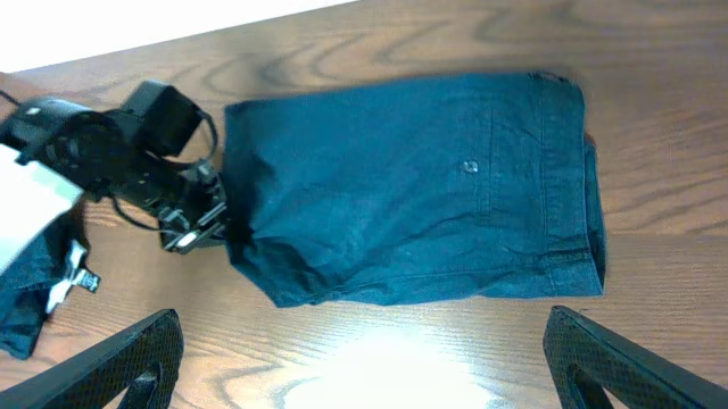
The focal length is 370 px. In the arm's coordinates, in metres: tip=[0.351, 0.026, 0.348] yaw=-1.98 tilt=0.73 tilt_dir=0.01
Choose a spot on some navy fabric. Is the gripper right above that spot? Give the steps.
Navy fabric: at (411, 183)
Spot straight below the gripper: (466, 300)
Gap right in the image ≈ -0.056 m
Gap up in the image ≈ 0.137 m
Image right, in the arm's axes = (cos(yaw), sin(yaw)) = (cos(-1.98), sin(-1.98)) = (-0.398, -0.917)
Image up, in the arm's axes = (-sin(yaw), cos(yaw)) = (0.917, -0.398)
Move = gap right × image right + gap up × image up = -0.056 × (-0.398, -0.917) + 0.137 × (0.917, -0.398) = (0.148, -0.003) m
Goal = tip + move = (0.351, 0.026) + (0.148, -0.003) = (0.499, 0.023) m
Distance to move = √(0.148² + (-0.003)²) = 0.148 m
Lined up (within 0.02 m)? 0.148 ≥ 0.02, so no
